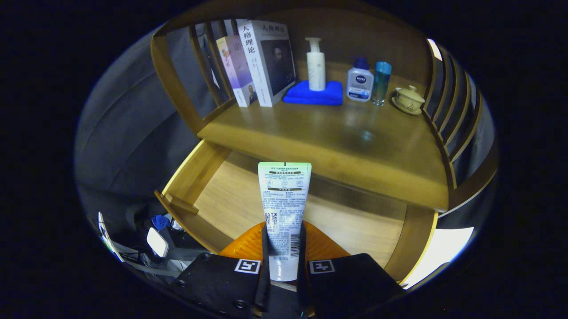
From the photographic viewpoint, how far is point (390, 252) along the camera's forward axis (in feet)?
0.58

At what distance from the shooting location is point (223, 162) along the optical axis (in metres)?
0.37

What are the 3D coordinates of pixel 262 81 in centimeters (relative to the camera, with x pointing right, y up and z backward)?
(-5.1, 20.2, -25.3)

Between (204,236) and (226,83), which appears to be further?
(226,83)

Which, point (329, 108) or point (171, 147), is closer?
point (329, 108)

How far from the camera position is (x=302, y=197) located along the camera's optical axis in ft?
0.35

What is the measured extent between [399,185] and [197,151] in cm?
39.0

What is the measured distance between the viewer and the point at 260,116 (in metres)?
0.29

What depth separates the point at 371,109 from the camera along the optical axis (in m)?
0.27

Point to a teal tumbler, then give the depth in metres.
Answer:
[381,82], 0.220 metres

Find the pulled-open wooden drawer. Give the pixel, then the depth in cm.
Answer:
(230,195), 31.0 cm

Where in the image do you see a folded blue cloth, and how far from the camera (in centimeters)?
(315,95), 28.6 centimeters

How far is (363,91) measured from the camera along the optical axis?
25.8 cm

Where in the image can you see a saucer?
[405,110]

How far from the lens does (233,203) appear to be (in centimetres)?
29.6

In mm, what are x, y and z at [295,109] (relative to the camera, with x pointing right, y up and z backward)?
(18, 139, -292)

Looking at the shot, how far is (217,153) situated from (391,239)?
466mm

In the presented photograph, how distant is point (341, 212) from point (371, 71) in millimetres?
417

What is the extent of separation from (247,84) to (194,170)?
26.9 cm

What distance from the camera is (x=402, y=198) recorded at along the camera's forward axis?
0.14 m

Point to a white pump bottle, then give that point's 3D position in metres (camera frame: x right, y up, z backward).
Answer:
(315, 64), at (0.064, 0.265, -0.248)

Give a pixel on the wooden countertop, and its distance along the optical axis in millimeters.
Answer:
(328, 133), 231 millimeters

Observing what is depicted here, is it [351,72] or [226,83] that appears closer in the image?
[351,72]
